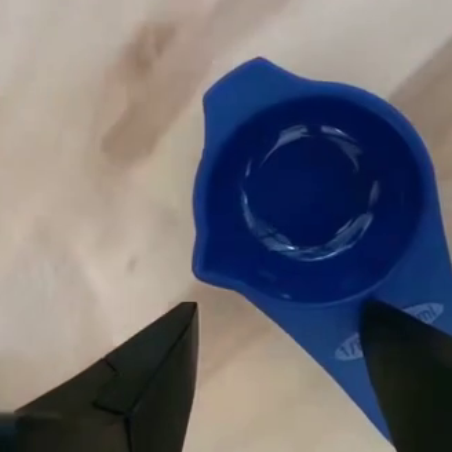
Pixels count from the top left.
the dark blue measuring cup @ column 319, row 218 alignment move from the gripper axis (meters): right 0.011, then up 0.022
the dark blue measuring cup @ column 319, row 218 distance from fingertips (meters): 0.030
